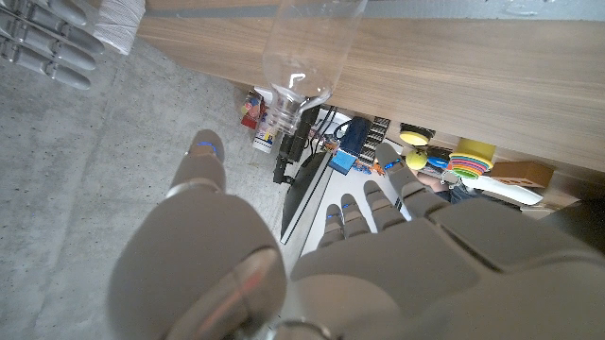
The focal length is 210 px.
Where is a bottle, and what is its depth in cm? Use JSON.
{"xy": [316, 24], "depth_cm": 14.5}
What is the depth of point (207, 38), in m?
0.432
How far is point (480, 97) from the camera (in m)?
0.256
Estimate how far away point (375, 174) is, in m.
2.141
